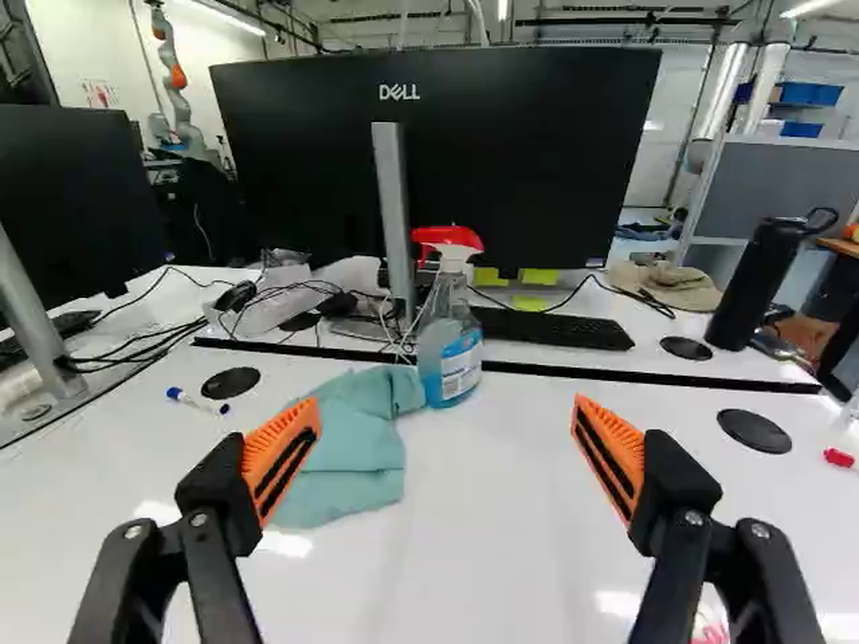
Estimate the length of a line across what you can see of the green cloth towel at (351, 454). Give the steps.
Real size ≈ 20.3 cm
Opposite edges: (334, 520), (376, 367)
Apparent size = √((376 - 334)² + (520 - 367)²) = 159 px
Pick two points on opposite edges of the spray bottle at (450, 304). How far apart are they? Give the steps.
Real size ≈ 26.1 cm
Opposite edges: (447, 227), (454, 404)
Apparent size = √((454 - 447)² + (404 - 227)²) = 177 px
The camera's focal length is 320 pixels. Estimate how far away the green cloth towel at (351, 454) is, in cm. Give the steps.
Depth = focal length × real size / apparent size = 320 × 20.3 / 159 = 40.9 cm
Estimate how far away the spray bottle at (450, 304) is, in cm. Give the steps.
Depth = focal length × real size / apparent size = 320 × 26.1 / 177 = 47.2 cm
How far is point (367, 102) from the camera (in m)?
0.533
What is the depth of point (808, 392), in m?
0.551
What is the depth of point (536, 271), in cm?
72.0
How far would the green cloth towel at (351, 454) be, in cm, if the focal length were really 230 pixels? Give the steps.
Depth = focal length × real size / apparent size = 230 × 20.3 / 159 = 29.4 cm
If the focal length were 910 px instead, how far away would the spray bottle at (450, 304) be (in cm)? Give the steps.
Depth = focal length × real size / apparent size = 910 × 26.1 / 177 = 134.2 cm
